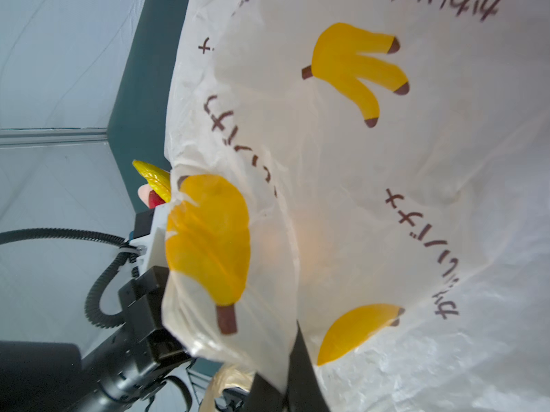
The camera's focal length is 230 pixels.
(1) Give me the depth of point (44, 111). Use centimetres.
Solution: 59.6 centimetres
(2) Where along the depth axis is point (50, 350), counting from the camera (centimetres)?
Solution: 17.5 centimetres
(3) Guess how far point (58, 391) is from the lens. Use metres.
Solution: 0.182 metres
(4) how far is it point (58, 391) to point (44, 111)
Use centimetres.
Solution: 68.9 centimetres
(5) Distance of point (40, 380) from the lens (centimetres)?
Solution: 16.9 centimetres
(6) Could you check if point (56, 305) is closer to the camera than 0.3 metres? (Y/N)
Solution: N
